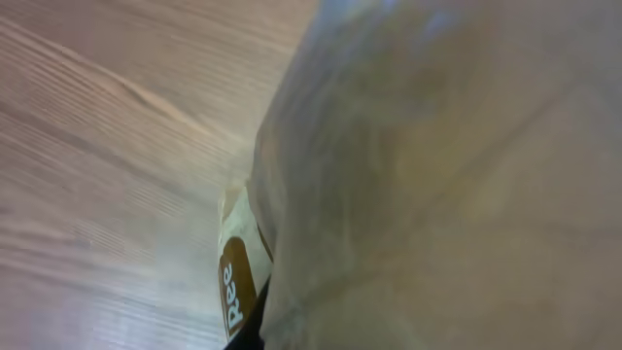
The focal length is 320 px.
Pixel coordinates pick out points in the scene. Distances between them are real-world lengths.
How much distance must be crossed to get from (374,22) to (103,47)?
27.1 cm

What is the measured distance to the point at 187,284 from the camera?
0.32 m

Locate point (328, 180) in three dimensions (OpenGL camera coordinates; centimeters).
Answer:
(2.0, -0.7, -32.4)

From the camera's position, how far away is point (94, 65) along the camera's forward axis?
304 mm

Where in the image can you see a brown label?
(234, 286)

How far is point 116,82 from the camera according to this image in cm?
30.6

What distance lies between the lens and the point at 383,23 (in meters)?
0.33

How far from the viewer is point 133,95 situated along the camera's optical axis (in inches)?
12.14

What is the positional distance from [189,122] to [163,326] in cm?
20.9

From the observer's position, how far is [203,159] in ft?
1.04

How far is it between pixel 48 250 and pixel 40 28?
0.21m

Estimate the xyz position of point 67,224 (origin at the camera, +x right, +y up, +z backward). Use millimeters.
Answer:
(-238, -50, -309)

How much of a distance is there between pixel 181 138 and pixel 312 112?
0.13m

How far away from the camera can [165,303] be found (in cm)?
31.9

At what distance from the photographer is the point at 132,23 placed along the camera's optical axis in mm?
306
